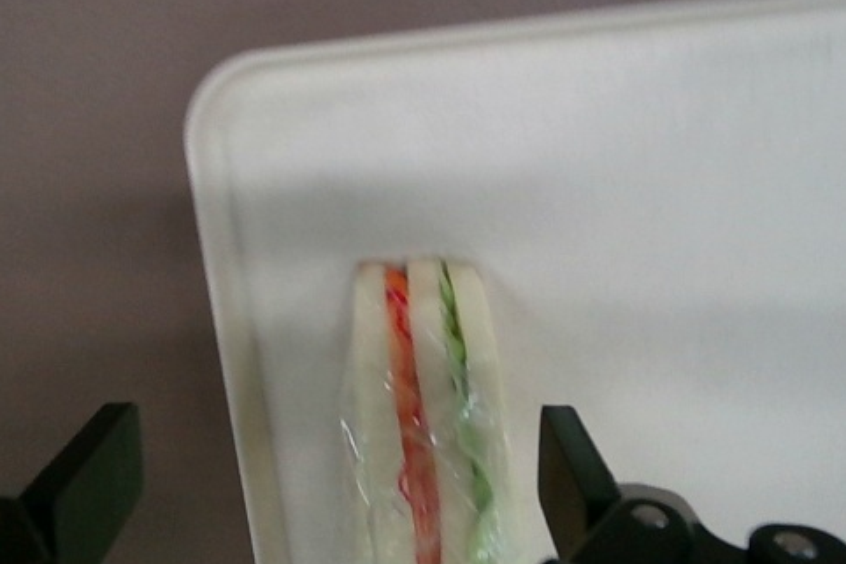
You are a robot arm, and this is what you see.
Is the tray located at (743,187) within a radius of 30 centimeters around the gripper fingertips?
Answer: Yes.
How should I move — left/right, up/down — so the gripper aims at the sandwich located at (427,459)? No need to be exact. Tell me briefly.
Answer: Go 2 centimeters right and 5 centimeters down.
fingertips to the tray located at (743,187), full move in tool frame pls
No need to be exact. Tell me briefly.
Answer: Go 14 centimeters right, 4 centimeters up and 9 centimeters forward.
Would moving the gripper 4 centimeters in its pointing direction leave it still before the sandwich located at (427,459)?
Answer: Yes.
